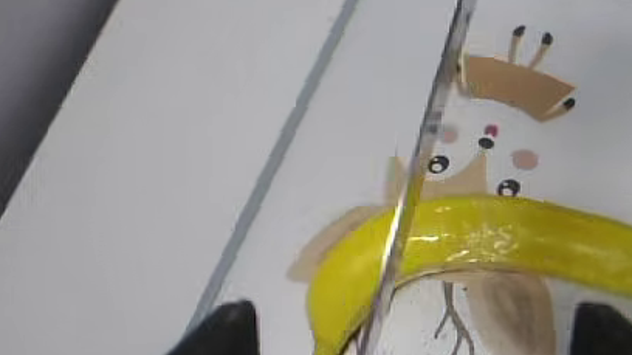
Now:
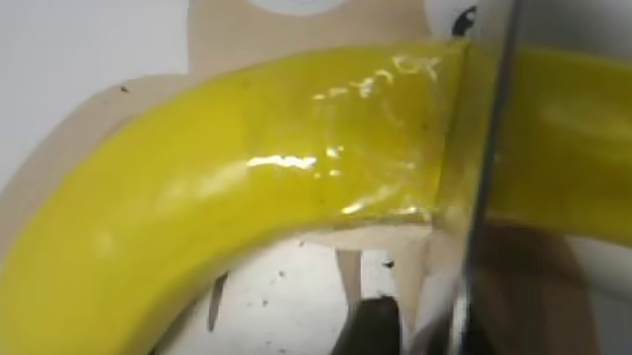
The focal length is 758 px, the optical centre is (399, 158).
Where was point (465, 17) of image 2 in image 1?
[502, 184]
